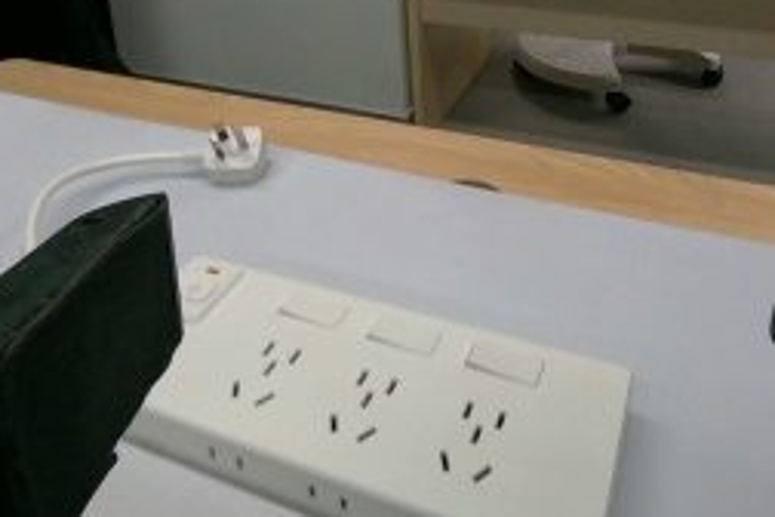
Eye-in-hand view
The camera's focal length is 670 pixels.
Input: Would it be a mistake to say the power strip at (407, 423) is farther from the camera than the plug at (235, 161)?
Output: yes
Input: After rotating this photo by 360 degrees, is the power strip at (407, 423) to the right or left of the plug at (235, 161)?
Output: right
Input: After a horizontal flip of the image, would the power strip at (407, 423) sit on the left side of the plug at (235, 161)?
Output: yes
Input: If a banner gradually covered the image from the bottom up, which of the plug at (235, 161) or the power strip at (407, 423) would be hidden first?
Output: the power strip
